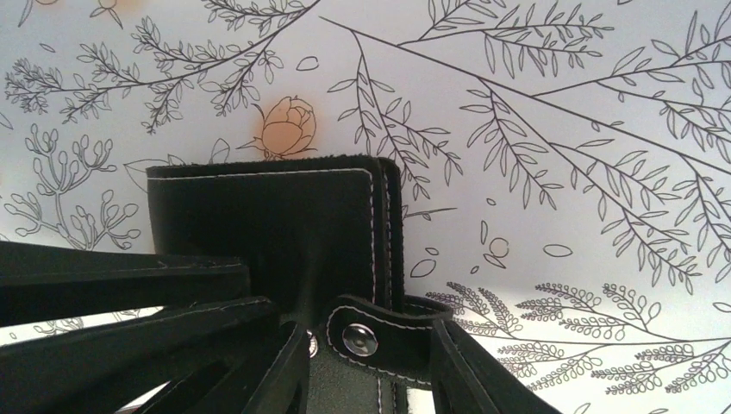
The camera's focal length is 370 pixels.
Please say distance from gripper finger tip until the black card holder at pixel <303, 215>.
38 millimeters

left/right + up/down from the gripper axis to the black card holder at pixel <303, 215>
left by 20 millimeters, up by 27 millimeters

